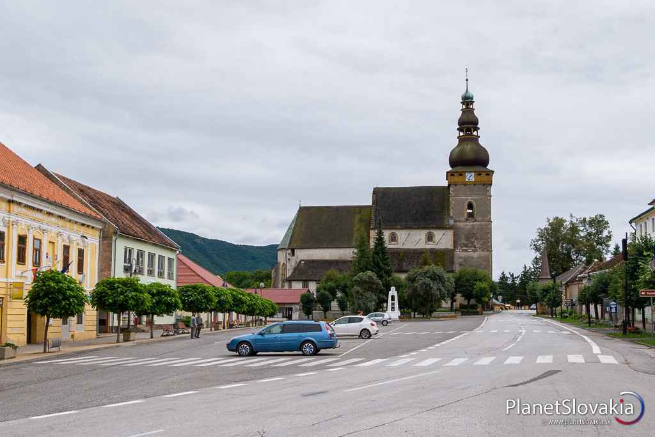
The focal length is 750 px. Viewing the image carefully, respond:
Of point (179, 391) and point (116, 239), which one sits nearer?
point (179, 391)

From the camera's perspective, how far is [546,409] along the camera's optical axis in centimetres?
1281

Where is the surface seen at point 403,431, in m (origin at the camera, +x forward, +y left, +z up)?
(10.55, -1.08, -3.00)

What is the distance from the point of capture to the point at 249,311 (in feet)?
211

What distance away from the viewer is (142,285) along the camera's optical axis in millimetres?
40844

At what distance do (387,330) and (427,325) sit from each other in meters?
7.51

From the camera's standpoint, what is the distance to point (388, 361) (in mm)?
26344

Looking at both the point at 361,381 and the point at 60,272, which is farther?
the point at 60,272

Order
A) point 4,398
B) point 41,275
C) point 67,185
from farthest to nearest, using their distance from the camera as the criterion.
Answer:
point 67,185
point 41,275
point 4,398

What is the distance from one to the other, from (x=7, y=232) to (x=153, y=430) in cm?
2693

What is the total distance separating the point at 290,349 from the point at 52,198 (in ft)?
59.1

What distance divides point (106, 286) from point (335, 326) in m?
13.7

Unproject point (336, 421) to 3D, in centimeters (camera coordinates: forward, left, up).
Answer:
(1166, -14, -316)

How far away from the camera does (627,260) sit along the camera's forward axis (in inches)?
1854

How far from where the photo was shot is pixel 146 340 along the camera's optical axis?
42438 millimetres

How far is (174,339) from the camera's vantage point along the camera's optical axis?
44.8 meters

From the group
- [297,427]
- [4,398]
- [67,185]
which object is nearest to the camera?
[297,427]

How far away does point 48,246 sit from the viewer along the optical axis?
3959cm

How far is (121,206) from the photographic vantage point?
59.2 meters

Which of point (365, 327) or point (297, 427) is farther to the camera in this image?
point (365, 327)

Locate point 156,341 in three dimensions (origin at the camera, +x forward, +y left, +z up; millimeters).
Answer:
(41938, 9587, -6881)

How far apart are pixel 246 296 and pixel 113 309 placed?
25240 mm

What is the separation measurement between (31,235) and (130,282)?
5.43m
